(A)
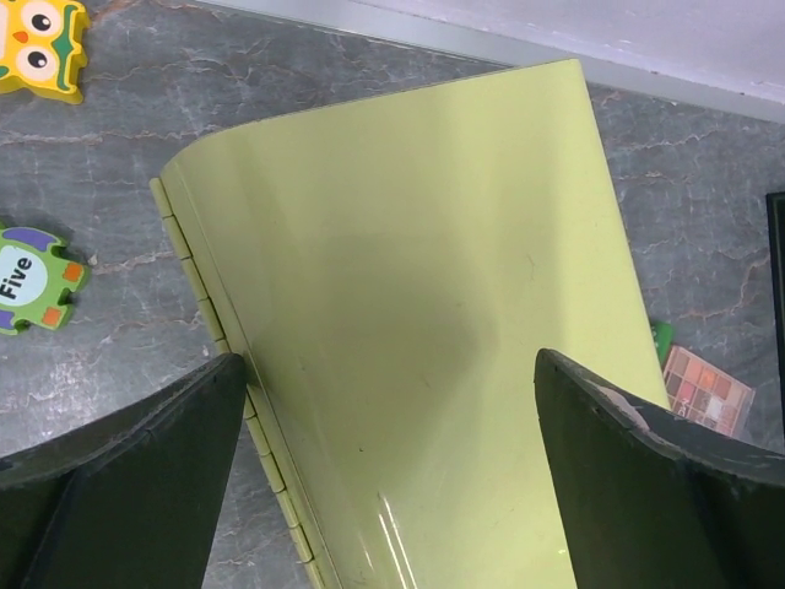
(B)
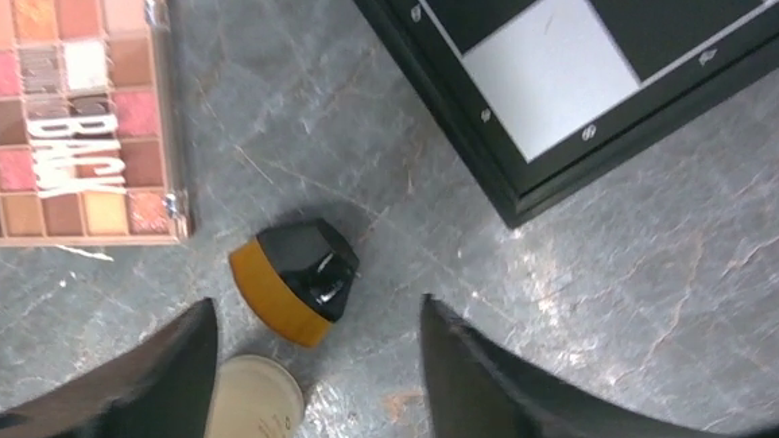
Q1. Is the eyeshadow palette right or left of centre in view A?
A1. Right.

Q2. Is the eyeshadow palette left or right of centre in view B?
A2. Left.

